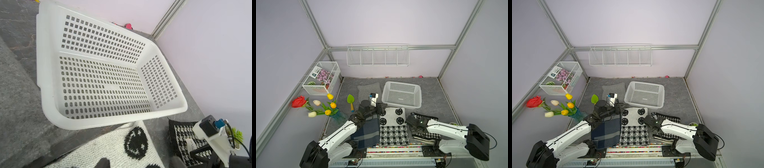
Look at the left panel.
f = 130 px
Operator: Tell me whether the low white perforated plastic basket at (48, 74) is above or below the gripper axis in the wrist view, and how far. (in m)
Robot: 0.027 m up
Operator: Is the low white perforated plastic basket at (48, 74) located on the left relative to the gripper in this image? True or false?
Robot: True
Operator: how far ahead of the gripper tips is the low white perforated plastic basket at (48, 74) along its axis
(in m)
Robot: Approx. 0.111 m
